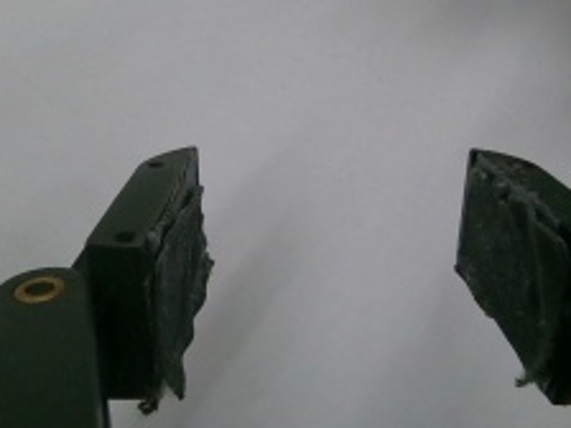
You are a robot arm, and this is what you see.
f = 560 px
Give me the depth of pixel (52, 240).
144mm

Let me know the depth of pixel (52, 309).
65mm

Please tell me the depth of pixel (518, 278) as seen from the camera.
86mm

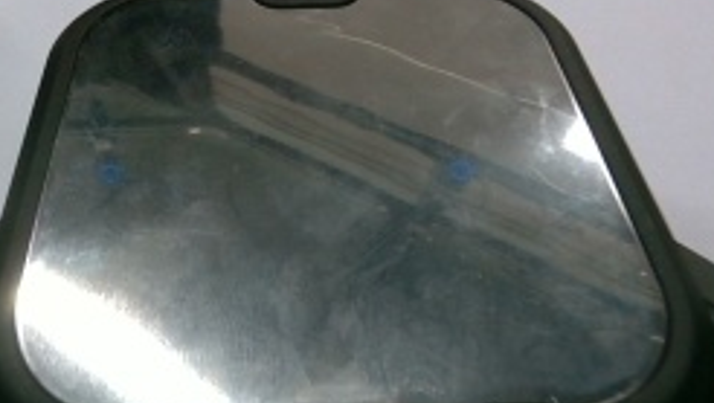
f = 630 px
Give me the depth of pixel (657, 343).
73mm

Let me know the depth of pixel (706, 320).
76mm

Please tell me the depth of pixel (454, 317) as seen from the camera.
71mm

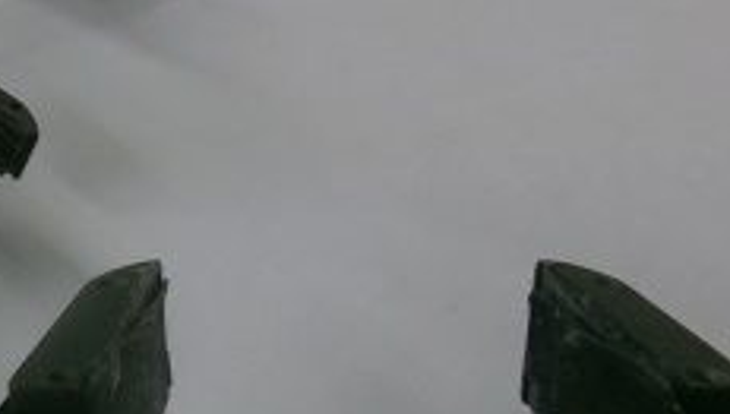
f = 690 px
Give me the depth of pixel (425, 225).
219mm

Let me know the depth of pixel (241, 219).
231mm

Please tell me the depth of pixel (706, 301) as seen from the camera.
188mm

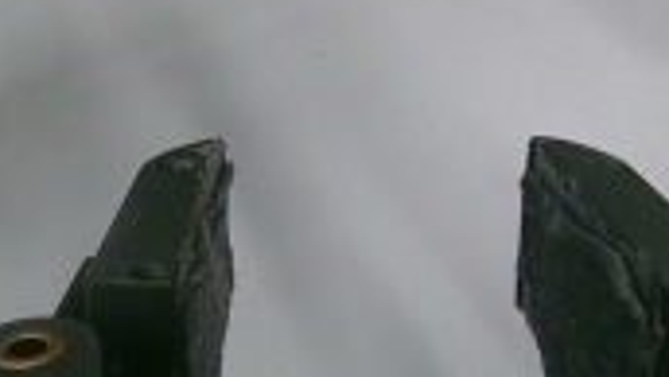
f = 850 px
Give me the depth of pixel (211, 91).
255mm

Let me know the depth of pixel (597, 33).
219mm

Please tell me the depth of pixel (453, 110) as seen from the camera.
218mm

